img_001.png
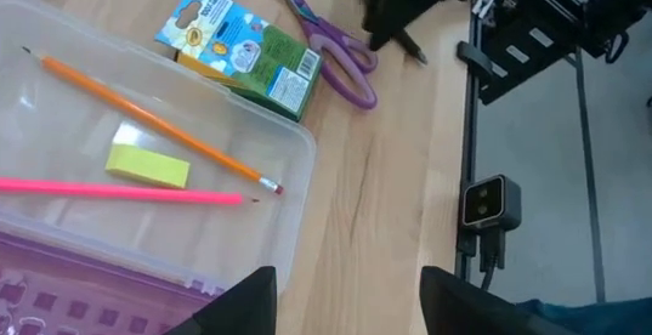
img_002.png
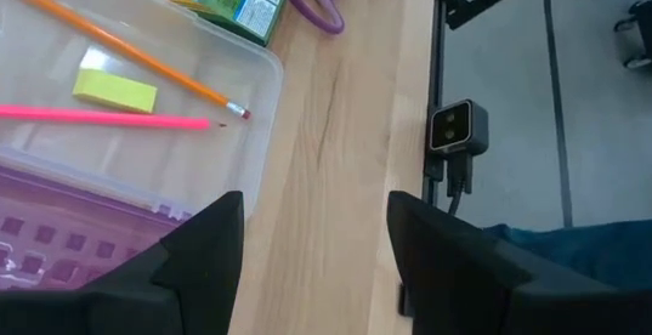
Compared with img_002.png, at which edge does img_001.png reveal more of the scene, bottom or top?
top
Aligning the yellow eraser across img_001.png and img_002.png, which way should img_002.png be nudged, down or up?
down
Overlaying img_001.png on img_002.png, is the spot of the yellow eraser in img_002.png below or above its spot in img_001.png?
above
